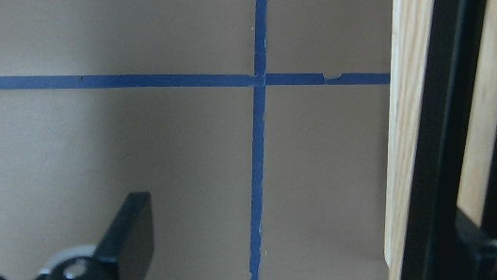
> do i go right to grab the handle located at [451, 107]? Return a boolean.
True
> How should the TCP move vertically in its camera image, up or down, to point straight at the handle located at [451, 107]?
Up
